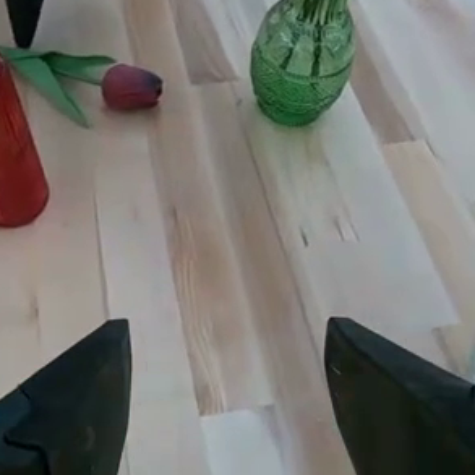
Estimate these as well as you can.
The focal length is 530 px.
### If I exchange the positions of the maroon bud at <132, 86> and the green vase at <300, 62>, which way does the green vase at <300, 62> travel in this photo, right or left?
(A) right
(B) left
(B)

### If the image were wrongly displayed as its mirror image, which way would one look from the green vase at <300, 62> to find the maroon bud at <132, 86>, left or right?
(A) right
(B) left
(A)

